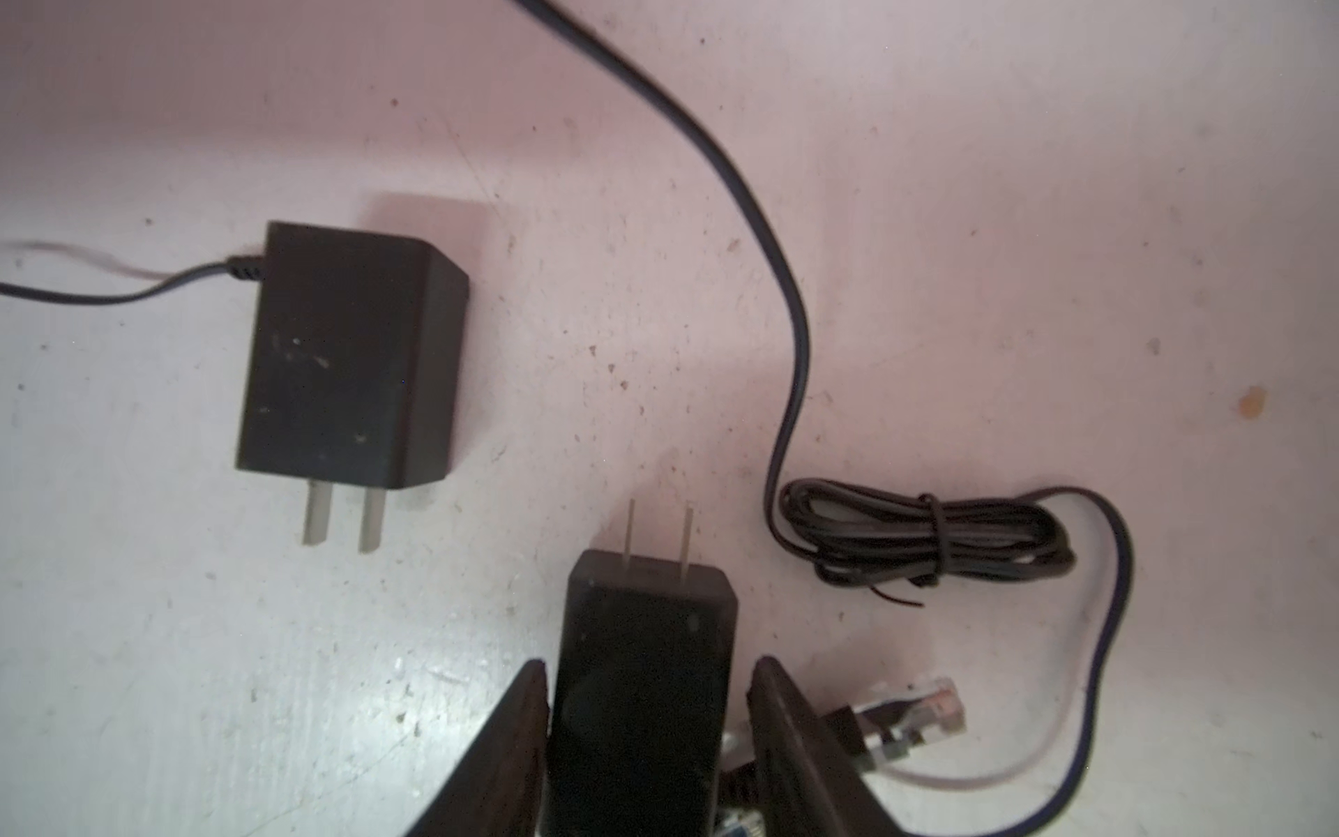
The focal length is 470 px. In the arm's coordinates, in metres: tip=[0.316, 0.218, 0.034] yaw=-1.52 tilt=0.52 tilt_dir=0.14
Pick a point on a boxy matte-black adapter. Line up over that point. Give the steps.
Boxy matte-black adapter: pixel (646, 724)
Where the gripper would land: (637, 685)
Error right in the image ≈ 0.002 m
Error up in the image ≈ -0.004 m
Image right, in the arm's axes = (cos(yaw), sin(yaw)) = (cos(-1.52), sin(-1.52)) = (0.051, -0.999)
Image up, in the arm's axes = (-sin(yaw), cos(yaw)) = (0.999, 0.051)
Move = error right * image right + error up * image up = 0.002 * (0.051, -0.999) + (-0.004) * (0.999, 0.051) = (-0.004, -0.002) m
Goal = tip + move = (0.316, 0.218) + (-0.004, -0.002) = (0.312, 0.216) m
Length of the move = sqrt((-0.004)^2 + (-0.002)^2) = 0.004 m
Lined up before moving (within 0.02 m)? 0.004 < 0.02, so yes
